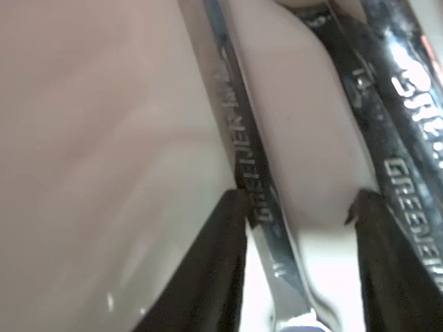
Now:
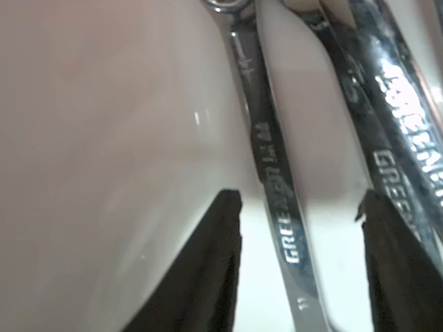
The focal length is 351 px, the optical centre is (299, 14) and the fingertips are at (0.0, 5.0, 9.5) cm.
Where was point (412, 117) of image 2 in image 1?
[434, 121]
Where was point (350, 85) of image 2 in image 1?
[354, 89]
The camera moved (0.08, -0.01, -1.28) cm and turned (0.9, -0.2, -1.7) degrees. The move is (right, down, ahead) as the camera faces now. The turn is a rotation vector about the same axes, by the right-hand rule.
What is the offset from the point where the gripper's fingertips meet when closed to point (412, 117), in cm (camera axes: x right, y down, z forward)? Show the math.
Same point in image 1: (434, 121)
Lens distortion: small
Without the rotation = (434, 121) rotated by (-0.9, 0.2, 1.7) degrees = (433, 131)
Shift in x = 433 − 412 = 21 px
Pixels from centre = 433 − 299 = 134 px
Depth = (focal length × move right − pixels from centre × move ahead) / shift = (351 × 0.08 − 134 × (-1.28)) / 21 = (28.08 − (-171.52)) / 21 = 199.6 / 21 = 9.5 cm
Right of the camera ≈ 3.1 cm
Down from the camera ≈ 2.6 cm
From the fingertips = (right, down, depth) − fingertips = (3.1, 2.6, 9.5) − (0.0, 5.0, 9.5) = (3.1, -2.4, 0.0) cm
Between the fingers? no
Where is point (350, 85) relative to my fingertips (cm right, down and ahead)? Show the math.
Same point in image 1: (354, 89)
Lens distortion: small
Without the rotation = (354, 89) rotated by (-0.9, 0.2, 1.7) degrees = (353, 96)
Shift in y = 96 − 85 = 11 px
Pixels from centre = 96 − 14 = 82 px
Depth = (focal length × move down − pixels from centre × move ahead) / shift = (351 × (-0.01) − 82 × (-1.28)) / 11 = (-3.51 − (-104.96)) / 11 = 101.45 / 11 = 9.2 cm
Right of the camera ≈ 1.3 cm
Down from the camera ≈ 1.7 cm
From the fingertips = (right, down, depth) − fingertips = (1.3, 1.7, 9.2) − (0.0, 5.0, 9.5) = (1.3, -3.3, -0.3) cm
Between the fingers? no
